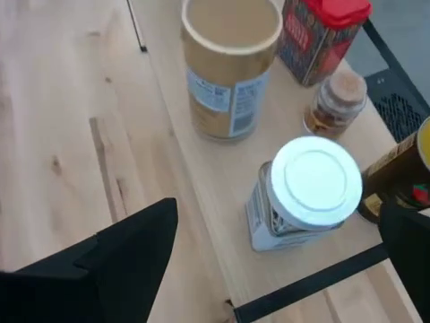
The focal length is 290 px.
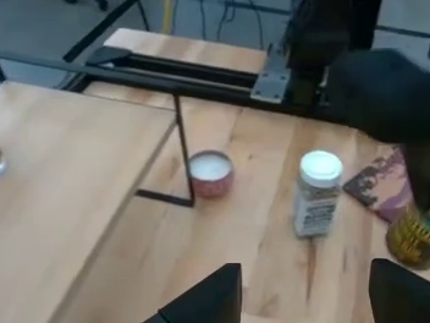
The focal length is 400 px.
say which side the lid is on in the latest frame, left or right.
right
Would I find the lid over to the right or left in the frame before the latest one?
right
